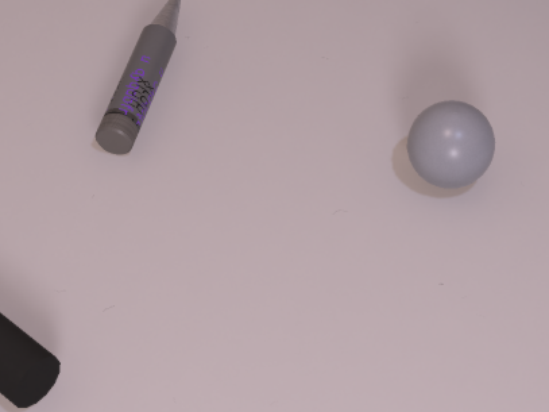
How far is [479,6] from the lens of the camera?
2.296ft

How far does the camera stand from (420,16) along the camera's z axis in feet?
2.278

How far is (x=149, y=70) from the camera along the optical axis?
2.119ft

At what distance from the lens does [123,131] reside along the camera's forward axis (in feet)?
2.036

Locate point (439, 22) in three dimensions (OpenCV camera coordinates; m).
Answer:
(0.084, -0.094, 0.692)

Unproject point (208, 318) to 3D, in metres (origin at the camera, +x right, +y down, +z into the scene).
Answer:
(-0.028, 0.048, 0.573)

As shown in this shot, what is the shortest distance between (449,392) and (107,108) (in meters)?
0.211

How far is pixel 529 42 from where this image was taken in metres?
0.682

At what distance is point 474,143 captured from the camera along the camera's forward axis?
1.942 feet

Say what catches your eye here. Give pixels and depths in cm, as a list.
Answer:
- marker (139, 80): 64.0 cm
- ball (451, 143): 59.0 cm

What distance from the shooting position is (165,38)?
66.1 cm

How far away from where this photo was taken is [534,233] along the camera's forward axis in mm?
602
